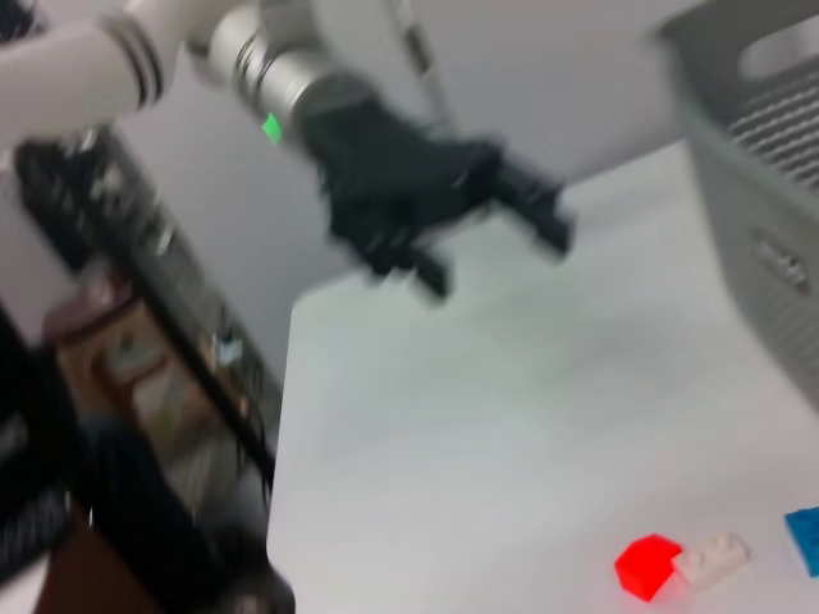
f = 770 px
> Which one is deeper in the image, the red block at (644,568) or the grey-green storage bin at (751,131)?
The grey-green storage bin is further away.
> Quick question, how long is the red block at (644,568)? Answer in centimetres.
It measures roughly 3 cm.
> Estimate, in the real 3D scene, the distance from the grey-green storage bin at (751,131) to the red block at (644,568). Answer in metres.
That's roughly 0.31 m.
